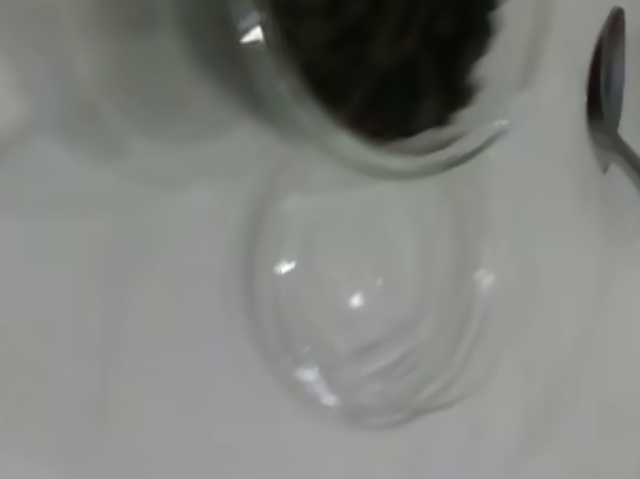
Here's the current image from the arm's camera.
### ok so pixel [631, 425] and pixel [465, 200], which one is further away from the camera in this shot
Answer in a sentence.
Pixel [631, 425], it's more distant.

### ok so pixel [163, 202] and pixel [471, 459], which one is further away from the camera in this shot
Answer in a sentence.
Pixel [471, 459], it's more distant.

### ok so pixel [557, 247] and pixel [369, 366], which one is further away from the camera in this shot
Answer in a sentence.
Pixel [557, 247], it's more distant.

